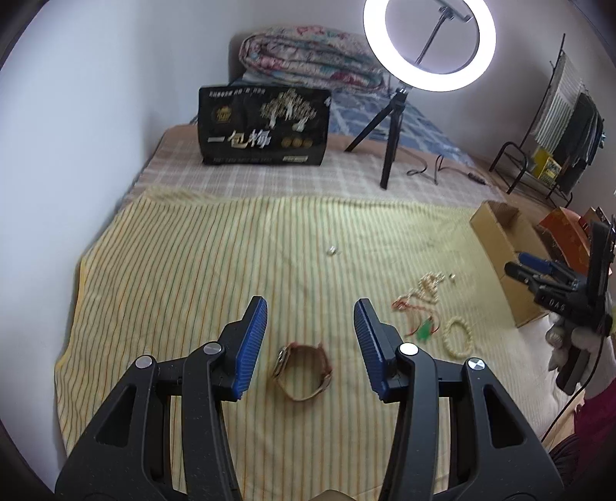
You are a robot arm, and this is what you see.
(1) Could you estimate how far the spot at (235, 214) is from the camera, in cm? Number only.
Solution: 32.1
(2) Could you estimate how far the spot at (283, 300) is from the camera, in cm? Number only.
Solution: 25.5
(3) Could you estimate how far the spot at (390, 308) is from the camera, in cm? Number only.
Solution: 27.1
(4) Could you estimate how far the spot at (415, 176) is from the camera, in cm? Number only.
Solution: 49.3
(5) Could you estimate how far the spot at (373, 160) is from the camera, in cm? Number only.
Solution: 49.9
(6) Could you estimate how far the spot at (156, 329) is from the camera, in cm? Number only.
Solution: 20.2
